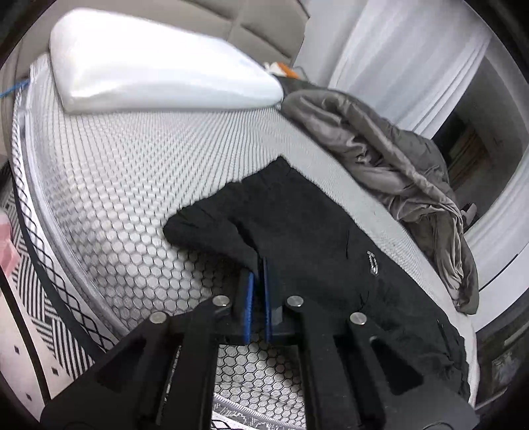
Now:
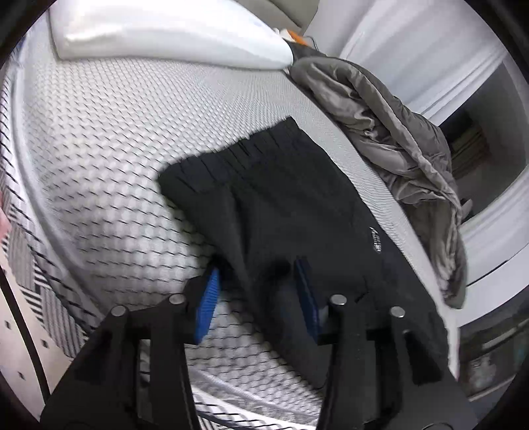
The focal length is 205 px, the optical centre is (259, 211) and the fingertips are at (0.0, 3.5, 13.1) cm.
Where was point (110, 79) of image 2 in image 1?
[113, 134]
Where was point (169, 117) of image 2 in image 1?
[168, 168]
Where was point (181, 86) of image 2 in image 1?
[178, 136]
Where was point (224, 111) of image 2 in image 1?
[218, 157]
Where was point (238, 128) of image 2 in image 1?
[232, 173]
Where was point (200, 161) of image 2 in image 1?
[197, 208]
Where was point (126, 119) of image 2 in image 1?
[130, 172]
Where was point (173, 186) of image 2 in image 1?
[177, 230]
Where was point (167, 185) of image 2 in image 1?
[171, 230]
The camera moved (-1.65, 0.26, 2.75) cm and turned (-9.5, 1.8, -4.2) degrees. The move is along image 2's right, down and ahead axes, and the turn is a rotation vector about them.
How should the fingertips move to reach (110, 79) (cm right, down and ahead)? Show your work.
In image 1: (113, 134)
Lens distortion: too large to triangulate
Estimated depth ≈ 15.2 cm
Right of the camera ≈ -17.5 cm
Down from the camera ≈ -15.4 cm
From the fingertips = (right, down, depth) - fingertips = (-17.5, -15.4, 15.2) - (0.0, 3.5, 13.1) = (-17.5, -18.9, 2.1) cm
Would closing now pinch that exact spot? no
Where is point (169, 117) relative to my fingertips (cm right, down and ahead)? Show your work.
In image 1: (168, 168)
Lens distortion: too large to triangulate
Estimated depth ≈ 18.6 cm
Right of the camera ≈ -9.6 cm
Down from the camera ≈ -9.9 cm
From the fingertips = (right, down, depth) - fingertips = (-9.6, -9.9, 18.6) - (0.0, 3.5, 13.1) = (-9.6, -13.4, 5.5) cm
Would closing now pinch that exact spot? no
